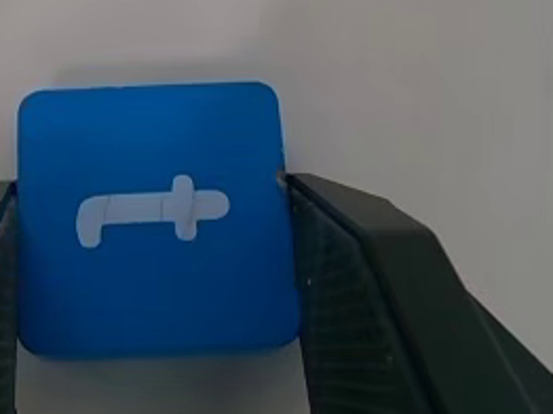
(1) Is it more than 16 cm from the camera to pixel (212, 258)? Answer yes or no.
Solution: No.
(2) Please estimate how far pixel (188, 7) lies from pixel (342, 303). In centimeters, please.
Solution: 6.1 cm.
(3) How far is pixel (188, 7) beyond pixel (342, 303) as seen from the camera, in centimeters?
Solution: 4.3 cm.
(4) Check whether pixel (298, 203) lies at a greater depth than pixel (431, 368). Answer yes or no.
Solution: Yes.
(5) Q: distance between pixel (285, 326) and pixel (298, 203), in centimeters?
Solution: 1.3 cm.
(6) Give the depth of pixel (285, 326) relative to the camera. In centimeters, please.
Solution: 9.4 cm.
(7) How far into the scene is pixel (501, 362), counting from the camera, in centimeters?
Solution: 6.9 cm.
